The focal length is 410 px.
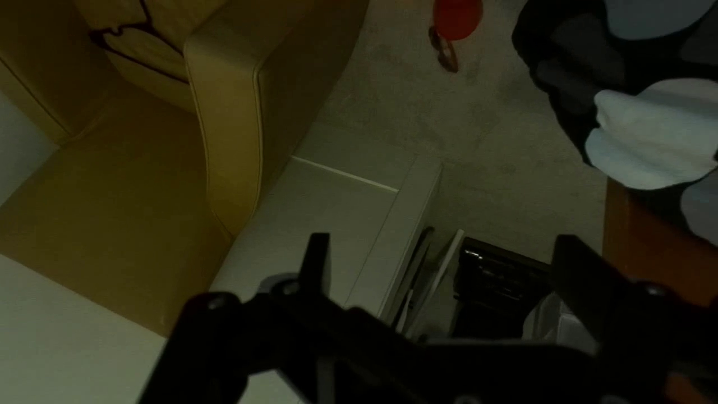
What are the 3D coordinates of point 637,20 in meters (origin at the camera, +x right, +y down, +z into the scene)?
(0.219, -0.146, 0.327)

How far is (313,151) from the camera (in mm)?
1474

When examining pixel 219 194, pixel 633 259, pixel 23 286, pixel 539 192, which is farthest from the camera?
pixel 539 192

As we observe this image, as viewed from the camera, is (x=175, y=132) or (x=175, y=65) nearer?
(x=175, y=65)

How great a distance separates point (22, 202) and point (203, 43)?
84.6cm

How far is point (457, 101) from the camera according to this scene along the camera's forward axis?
1.22m

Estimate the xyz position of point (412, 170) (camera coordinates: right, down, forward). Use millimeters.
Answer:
(177, -116, 1426)

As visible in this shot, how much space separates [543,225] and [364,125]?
74.4 centimetres

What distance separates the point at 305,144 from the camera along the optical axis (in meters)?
1.49

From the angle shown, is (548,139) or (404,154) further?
(404,154)

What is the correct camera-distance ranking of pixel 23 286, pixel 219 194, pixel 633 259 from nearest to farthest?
pixel 633 259, pixel 219 194, pixel 23 286

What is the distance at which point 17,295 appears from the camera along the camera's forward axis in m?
1.06

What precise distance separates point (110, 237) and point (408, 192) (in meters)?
0.87

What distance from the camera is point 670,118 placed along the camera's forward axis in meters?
0.29

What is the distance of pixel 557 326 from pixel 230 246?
3.857 ft

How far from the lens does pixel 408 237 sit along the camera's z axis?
1.29 metres

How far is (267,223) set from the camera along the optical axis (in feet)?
4.24

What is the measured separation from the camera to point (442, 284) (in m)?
1.94

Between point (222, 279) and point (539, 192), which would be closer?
point (222, 279)

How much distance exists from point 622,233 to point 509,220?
126.4 cm

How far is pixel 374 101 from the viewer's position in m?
1.34

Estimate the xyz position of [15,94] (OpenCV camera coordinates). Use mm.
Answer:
(-821, -260, 979)

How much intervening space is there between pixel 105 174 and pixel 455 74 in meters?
0.98
